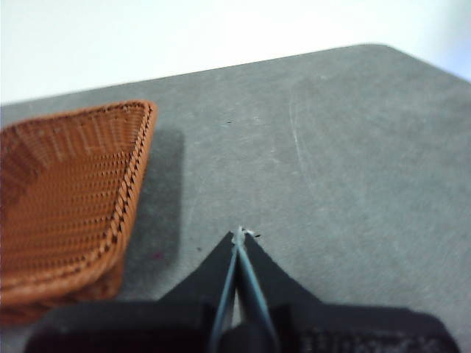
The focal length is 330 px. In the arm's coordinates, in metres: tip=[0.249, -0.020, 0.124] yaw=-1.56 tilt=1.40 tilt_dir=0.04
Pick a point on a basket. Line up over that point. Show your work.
Basket: pixel (66, 184)
Where the gripper would land: below the picture
Gap right in the picture ≈ -0.213 m
Gap up in the picture ≈ 0.218 m
Picture right, in the arm's axes = (cos(yaw), sin(yaw)) = (cos(-1.56), sin(-1.56)) = (0.011, -1.000)
Picture up, in the arm's axes = (-sin(yaw), cos(yaw)) = (1.000, 0.011)
Move = gap right × picture right + gap up × picture up = -0.213 × (0.011, -1.000) + 0.218 × (1.000, 0.011) = (0.216, 0.215) m
Target = tip + move = (0.249, -0.020) + (0.216, 0.215) = (0.465, 0.195) m
Length of the move = √(0.216² + 0.215²) = 0.305 m
Lined up before the move (within 0.02 m)? 0.305 ≥ 0.02, so no
